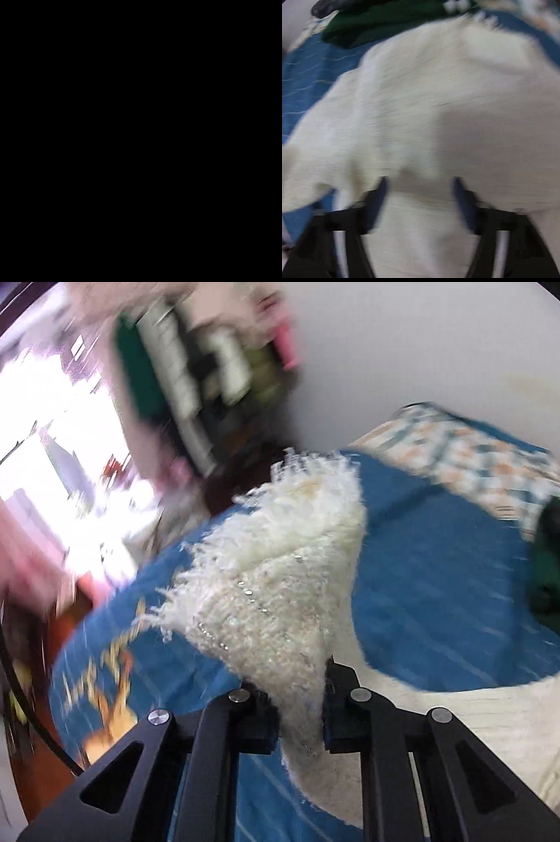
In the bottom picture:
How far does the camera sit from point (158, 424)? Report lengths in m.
0.966 meters

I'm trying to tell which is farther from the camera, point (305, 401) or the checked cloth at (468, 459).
Point (305, 401)

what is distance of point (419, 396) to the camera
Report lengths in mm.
791 millimeters

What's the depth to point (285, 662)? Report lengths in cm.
7.9 centimeters

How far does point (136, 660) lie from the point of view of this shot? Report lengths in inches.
11.7 inches

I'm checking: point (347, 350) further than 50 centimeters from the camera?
Yes

